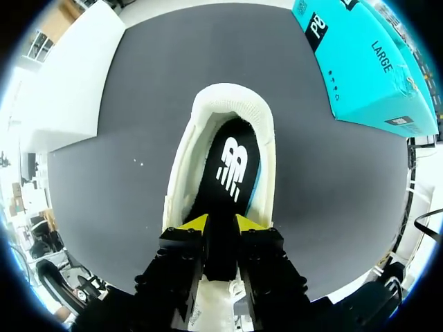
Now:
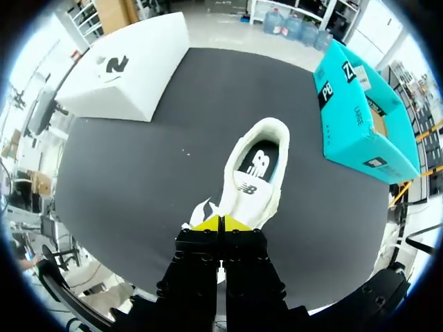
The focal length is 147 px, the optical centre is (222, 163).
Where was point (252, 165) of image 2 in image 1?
[222, 165]
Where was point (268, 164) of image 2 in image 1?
[246, 161]
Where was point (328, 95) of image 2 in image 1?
[320, 30]
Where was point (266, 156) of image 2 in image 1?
[242, 147]
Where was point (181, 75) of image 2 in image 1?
[119, 65]
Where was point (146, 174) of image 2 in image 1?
[113, 199]
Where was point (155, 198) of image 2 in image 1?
[130, 223]
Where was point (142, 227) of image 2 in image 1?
[133, 254]
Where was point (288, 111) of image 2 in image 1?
[268, 60]
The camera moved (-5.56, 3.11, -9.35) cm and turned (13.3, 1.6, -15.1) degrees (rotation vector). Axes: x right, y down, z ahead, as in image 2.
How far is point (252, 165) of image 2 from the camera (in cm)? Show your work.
Same point in image 1: (222, 165)
Lens distortion: small
Without the rotation = (222, 165) rotated by (-13.3, -1.6, 15.1) degrees = (213, 199)
Shift in x = 213 - 252 = -39 px
Pixels from centre = 213 - 222 = -9 px
Depth = (focal length * move right - pixels from centre * move ahead) / shift = (147 * (-5.56) - (-9) * (-9.35)) / (-39) = (-817.32 - 84.15) / (-39) = -901.47 / (-39) = 23.1 cm
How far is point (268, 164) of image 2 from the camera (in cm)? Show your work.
Same point in image 1: (246, 161)
Lens distortion: small
Without the rotation = (246, 161) rotated by (-13.3, -1.6, 15.1) degrees = (238, 201)
Shift in y = 201 - 164 = 37 px
Pixels from centre = 201 - 163 = 38 px
Depth = (focal length * move down - pixels from centre * move ahead) / shift = (147 * 3.11 - 38 * (-9.35)) / 37 = (457.17 - (-355.3)) / 37 = 812.47 / 37 = 22.0 cm
